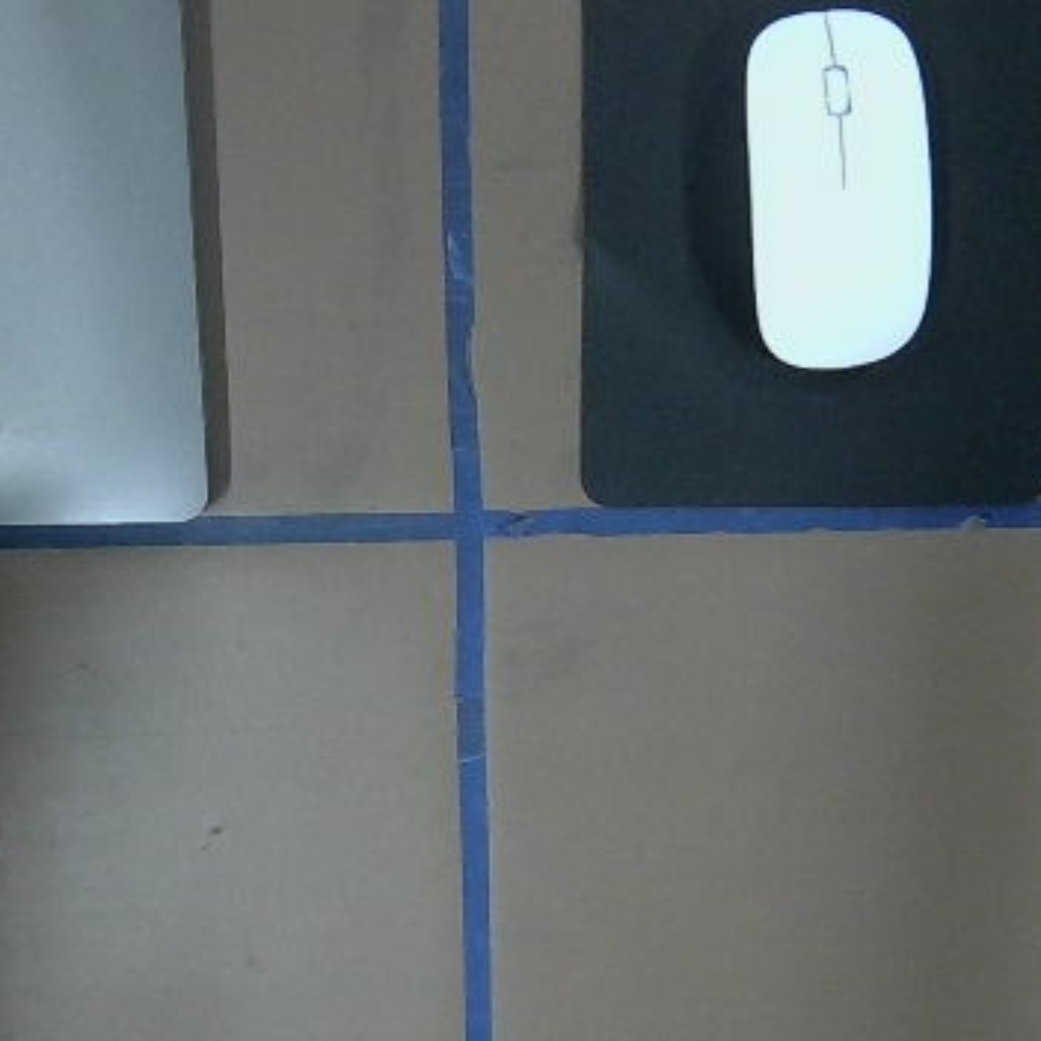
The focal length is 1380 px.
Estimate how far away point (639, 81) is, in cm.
45.5
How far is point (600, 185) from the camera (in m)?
0.46
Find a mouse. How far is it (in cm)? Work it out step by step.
Location: (837, 84)
Edges: (832, 9), (848, 365)
Size in pixels = sqrt((848 - 832)^2 + (365 - 9)^2) = 356 px
Actual size ≈ 11.2 cm
Depth = focal length * actual size / size in pixels = 1380 * 11.2 / 356 = 43.4 cm
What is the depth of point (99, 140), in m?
0.45
